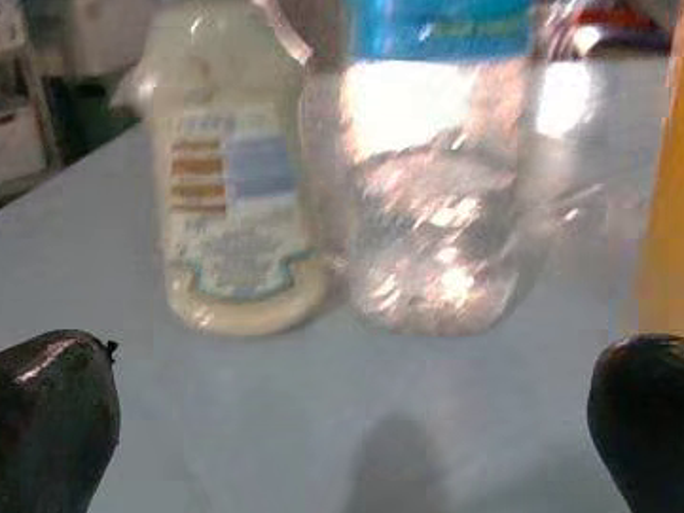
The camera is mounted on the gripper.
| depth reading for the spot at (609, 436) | 10 centimeters |
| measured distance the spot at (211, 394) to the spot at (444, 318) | 9 centimeters |
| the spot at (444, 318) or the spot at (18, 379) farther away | the spot at (444, 318) |
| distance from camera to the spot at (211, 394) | 26 centimeters |
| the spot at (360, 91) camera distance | 25 centimeters |
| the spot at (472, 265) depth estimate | 27 centimeters |
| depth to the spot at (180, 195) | 26 centimeters |
